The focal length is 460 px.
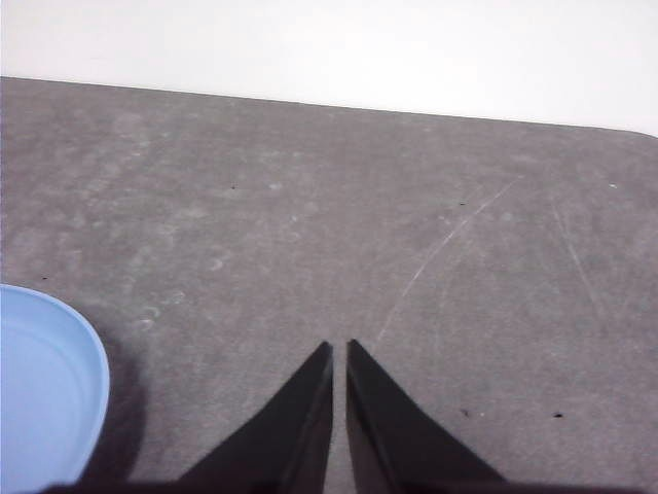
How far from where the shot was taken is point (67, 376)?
24.8 centimetres

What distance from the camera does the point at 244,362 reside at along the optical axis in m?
0.271

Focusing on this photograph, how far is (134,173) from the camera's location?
453 millimetres

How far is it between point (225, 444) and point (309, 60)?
26.10 inches

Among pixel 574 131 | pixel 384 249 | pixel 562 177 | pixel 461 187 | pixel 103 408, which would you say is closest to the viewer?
pixel 103 408

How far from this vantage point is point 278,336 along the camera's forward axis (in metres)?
0.291

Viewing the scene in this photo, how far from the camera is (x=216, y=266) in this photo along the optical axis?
0.344 m

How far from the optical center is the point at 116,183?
434 mm

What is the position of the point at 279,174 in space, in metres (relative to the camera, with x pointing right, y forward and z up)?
(-0.061, 0.485, 0.074)

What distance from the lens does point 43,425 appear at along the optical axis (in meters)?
0.223

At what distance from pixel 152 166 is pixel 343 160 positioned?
20.5 cm

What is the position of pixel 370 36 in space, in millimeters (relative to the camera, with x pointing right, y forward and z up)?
(47, 651, 292)

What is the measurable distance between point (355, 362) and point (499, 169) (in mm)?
497

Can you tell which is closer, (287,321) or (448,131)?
(287,321)

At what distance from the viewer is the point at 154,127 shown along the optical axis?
0.558 m

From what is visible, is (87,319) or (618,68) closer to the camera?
(87,319)

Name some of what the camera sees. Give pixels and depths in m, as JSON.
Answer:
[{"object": "blue plate", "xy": [46, 386], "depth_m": 0.240}]

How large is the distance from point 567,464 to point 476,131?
0.513 m
